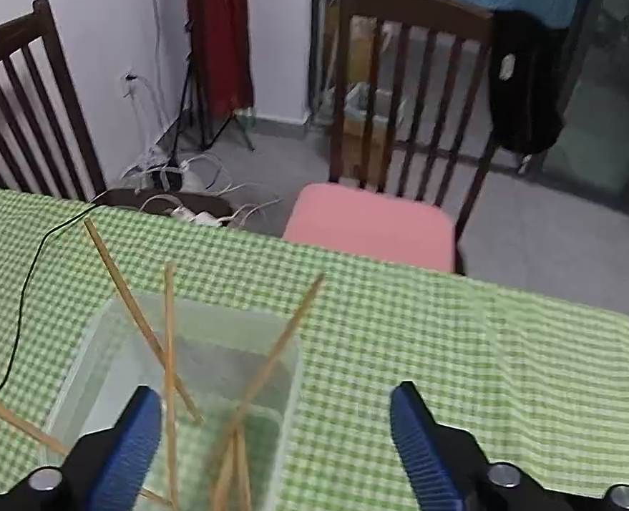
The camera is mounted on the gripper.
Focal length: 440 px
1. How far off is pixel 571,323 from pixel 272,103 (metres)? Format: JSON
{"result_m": 1.675}
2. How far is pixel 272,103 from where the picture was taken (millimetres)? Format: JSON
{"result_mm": 1902}
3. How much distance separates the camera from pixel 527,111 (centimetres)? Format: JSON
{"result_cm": 79.6}
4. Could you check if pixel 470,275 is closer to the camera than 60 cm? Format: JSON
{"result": false}
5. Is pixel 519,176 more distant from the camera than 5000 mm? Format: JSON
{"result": false}
